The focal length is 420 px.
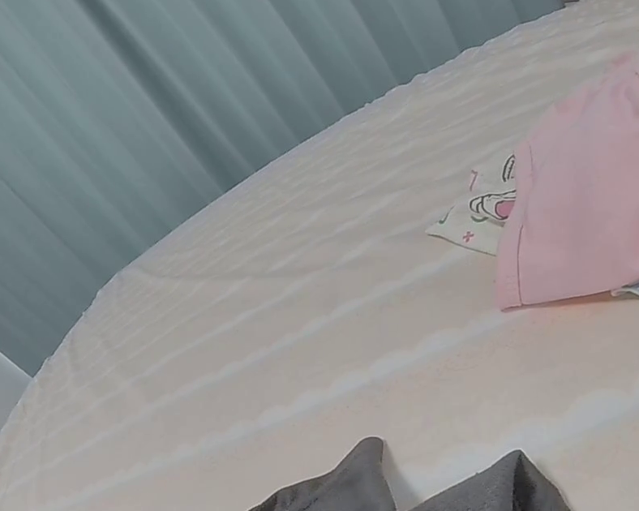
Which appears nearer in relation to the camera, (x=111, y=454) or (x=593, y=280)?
(x=593, y=280)

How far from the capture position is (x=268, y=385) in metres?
0.279

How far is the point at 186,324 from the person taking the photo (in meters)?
0.489

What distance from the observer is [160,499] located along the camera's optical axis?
247mm

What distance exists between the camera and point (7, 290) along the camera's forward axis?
1.881 meters

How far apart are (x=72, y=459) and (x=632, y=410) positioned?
51.7 cm

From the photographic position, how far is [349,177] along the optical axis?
582 millimetres

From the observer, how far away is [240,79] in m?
1.400

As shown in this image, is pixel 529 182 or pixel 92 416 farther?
pixel 92 416

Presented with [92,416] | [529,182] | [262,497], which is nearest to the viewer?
[262,497]

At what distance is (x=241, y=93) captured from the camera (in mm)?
1422

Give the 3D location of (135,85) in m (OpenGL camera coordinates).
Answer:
(-0.626, 0.607, -1.429)

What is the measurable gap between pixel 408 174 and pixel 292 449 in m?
0.331

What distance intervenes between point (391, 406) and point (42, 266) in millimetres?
2083

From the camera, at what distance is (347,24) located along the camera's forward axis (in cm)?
129.5

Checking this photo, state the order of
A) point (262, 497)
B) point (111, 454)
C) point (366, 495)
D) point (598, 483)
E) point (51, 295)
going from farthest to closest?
point (51, 295) → point (111, 454) → point (262, 497) → point (366, 495) → point (598, 483)

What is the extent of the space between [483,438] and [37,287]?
87.75 inches

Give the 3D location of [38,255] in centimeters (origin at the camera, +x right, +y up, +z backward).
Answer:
(-127.6, 6.8, -178.6)

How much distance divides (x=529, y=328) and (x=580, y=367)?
3.7 cm

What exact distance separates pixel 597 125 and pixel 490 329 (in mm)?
122

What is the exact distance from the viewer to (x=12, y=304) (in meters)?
1.919

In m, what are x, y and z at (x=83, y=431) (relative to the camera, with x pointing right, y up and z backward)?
(-0.294, -0.193, -0.447)

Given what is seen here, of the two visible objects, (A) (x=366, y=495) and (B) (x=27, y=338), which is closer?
(A) (x=366, y=495)
